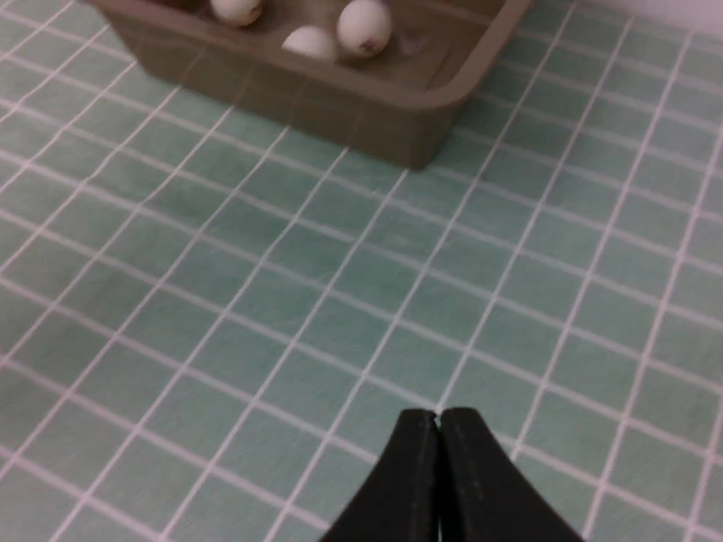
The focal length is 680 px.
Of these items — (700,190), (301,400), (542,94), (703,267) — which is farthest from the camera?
(542,94)

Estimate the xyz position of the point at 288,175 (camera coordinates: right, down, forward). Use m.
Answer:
(-0.050, -0.066, 0.479)

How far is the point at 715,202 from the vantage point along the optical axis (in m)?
0.447

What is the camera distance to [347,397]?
1.262ft

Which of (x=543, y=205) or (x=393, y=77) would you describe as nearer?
(x=543, y=205)

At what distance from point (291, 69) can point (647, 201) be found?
9.75 inches

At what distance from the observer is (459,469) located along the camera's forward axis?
0.092m

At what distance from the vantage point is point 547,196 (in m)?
0.457

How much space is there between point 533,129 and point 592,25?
12.9 cm

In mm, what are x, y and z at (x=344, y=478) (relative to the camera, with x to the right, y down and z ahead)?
(-9, 109, 359)

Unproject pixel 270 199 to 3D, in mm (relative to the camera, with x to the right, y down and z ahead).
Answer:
(-61, -48, 468)

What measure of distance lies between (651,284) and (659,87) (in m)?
0.180

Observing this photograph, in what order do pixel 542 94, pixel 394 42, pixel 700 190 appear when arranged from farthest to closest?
pixel 394 42
pixel 542 94
pixel 700 190

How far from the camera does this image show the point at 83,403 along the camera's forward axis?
0.391 meters

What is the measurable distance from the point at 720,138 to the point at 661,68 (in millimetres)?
79

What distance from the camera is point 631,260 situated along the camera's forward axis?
16.77 inches

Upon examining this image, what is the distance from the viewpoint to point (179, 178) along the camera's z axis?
482mm

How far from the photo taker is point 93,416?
38.6 centimetres

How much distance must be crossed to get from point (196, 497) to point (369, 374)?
111 millimetres

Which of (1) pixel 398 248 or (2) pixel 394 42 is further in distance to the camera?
(2) pixel 394 42

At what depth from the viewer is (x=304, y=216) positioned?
45.8 cm

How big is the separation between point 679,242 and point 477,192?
13.6 centimetres

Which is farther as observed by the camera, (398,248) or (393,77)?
(393,77)
